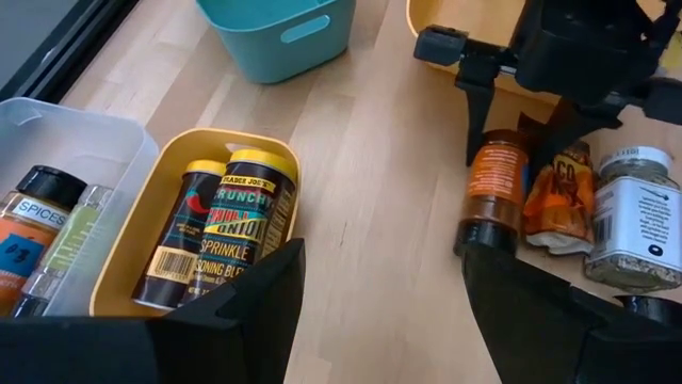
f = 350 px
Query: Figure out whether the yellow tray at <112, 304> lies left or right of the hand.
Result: Left.
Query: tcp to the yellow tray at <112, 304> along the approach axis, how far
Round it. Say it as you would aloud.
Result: Eight centimetres.
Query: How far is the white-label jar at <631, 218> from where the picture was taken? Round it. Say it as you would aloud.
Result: Twenty-five centimetres.
